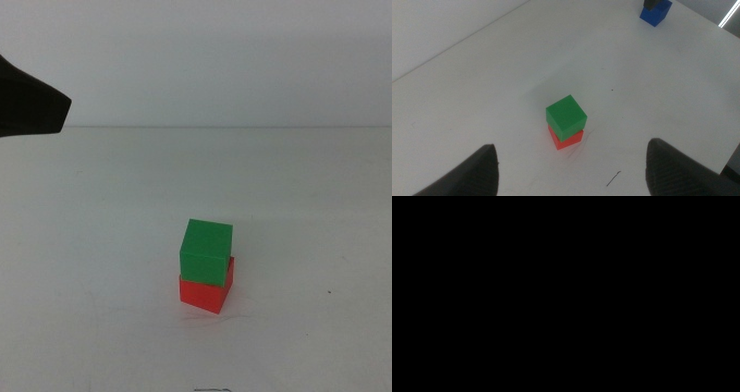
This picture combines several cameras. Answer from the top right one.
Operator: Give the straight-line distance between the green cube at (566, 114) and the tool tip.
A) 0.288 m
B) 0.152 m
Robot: A
